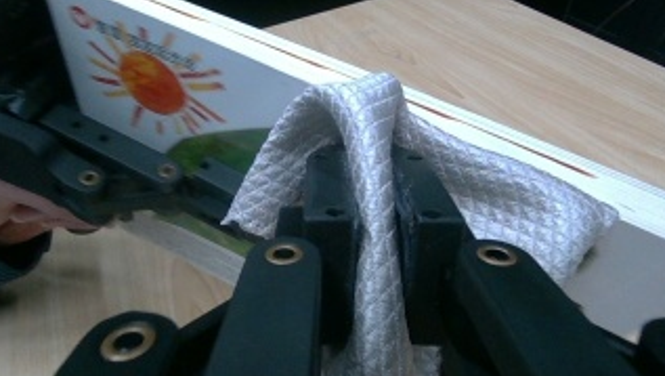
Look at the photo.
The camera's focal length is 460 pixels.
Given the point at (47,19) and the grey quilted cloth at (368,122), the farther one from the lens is the point at (47,19).
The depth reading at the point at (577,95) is 41.1cm.
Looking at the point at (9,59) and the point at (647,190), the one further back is the point at (9,59).
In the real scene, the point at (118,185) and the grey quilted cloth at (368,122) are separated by 9.1cm, point to point.
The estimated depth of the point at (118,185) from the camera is 13.9cm.
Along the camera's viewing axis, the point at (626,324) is 12.2cm out.
